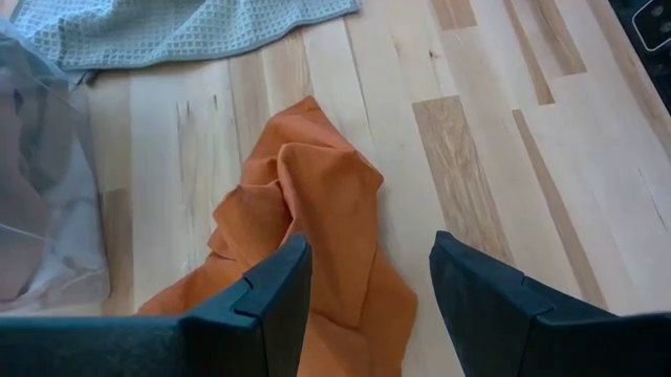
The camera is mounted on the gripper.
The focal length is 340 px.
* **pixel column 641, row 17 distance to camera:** 320 millimeters
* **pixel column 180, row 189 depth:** 300 millimeters
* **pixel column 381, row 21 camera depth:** 348 millimeters
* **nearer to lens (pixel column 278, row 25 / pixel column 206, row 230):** pixel column 206, row 230
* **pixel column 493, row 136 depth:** 310 millimeters
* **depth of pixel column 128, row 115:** 321 millimeters
